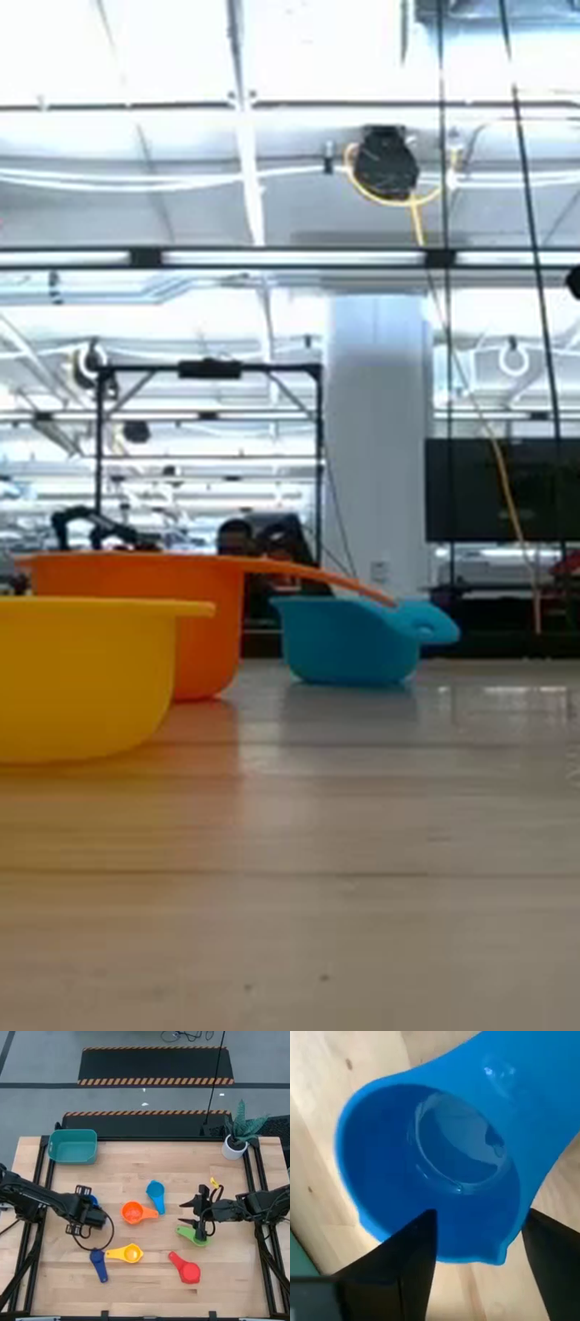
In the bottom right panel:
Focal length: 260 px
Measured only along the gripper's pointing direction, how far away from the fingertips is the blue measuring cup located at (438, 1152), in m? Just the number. 0.037
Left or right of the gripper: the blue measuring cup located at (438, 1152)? left
